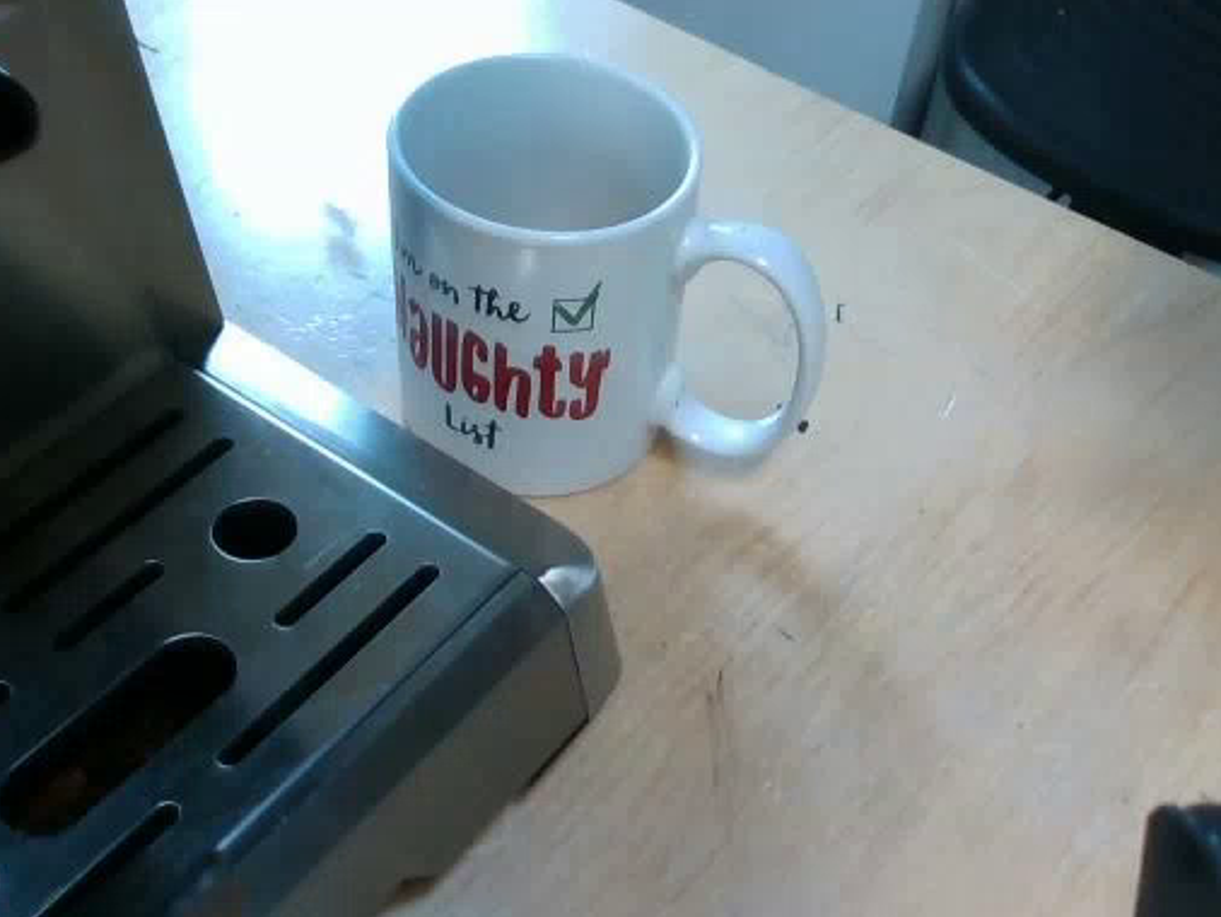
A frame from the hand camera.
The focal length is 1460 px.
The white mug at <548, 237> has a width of 11 centimeters.
